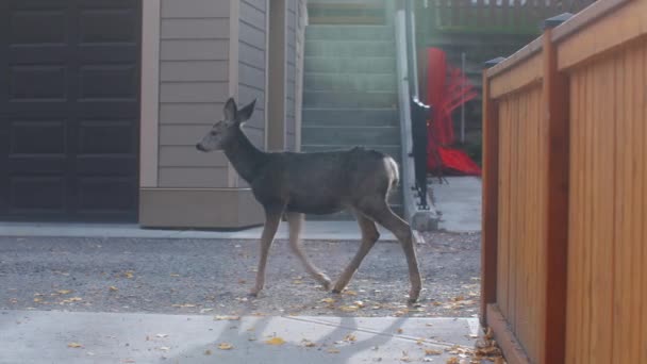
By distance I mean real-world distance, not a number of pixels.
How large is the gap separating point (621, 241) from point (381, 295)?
9438 mm

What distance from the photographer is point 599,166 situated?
22.3 feet

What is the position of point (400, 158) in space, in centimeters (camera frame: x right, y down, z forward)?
(106, -33, 2823)

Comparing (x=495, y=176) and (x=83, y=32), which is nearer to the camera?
(x=495, y=176)

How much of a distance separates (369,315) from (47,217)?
12416 millimetres

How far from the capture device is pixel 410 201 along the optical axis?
25109 millimetres

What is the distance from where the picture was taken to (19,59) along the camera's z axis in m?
25.6

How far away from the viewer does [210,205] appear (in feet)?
78.7

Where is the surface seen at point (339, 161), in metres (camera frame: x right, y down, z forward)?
(0.12, -0.16, 15.46)

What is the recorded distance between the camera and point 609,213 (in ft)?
21.3

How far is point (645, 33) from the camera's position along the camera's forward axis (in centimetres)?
546

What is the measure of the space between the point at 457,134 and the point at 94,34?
1089 centimetres

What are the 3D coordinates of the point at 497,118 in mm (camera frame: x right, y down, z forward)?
(1038, -378, 12227)

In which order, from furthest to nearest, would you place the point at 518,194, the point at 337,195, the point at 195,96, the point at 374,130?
the point at 374,130
the point at 195,96
the point at 337,195
the point at 518,194

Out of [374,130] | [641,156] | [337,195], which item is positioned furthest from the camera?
[374,130]

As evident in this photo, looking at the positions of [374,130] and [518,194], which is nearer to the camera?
[518,194]

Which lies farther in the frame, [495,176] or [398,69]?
[398,69]

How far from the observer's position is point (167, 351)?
11.4m

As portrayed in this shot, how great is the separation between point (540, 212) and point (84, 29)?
55.9ft

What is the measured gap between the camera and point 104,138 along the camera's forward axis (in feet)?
82.9

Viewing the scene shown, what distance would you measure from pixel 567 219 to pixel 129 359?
3.80 meters

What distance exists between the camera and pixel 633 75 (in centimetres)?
594

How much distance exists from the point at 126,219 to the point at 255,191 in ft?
32.1
